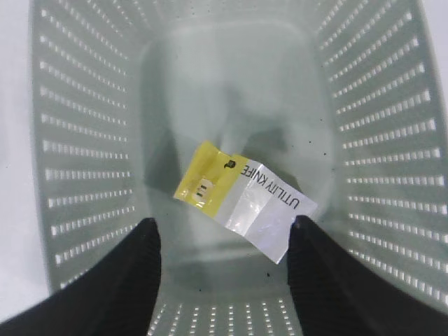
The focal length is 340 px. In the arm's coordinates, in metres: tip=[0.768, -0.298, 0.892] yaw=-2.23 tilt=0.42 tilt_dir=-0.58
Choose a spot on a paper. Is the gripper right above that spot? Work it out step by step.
Paper: pixel (244, 199)
Spot straight below the gripper: (224, 200)
Gap right in the picture: about 0.011 m
Gap up in the picture: about 0.000 m
Picture right, in the arm's axes = (cos(yaw), sin(yaw)) = (cos(-2.23), sin(-2.23)) = (-0.612, -0.790)
Picture up, in the arm's axes = (-sin(yaw), cos(yaw)) = (0.790, -0.612)
Move = gap right * picture right + gap up * picture up = 0.011 * (-0.612, -0.790) + 0.000 * (0.790, -0.612) = (-0.007, -0.009) m
New position = tip + move = (0.768, -0.298) + (-0.007, -0.009) = (0.761, -0.307) m
Length of the move = sqrt((-0.007)^2 + (-0.009)^2) = 0.011 m
Lined up (within 0.02 m)? 0.011 < 0.02, so yes
